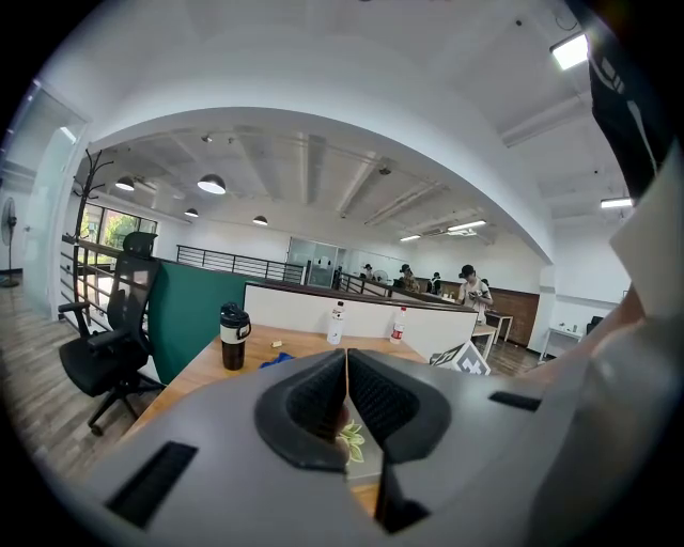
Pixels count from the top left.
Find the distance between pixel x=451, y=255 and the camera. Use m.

4.919 meters

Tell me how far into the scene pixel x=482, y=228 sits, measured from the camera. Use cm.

364.2 centimeters

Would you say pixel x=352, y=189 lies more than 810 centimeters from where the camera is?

no

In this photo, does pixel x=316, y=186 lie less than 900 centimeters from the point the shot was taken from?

yes

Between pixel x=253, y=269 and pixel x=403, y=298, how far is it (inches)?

215.1 inches

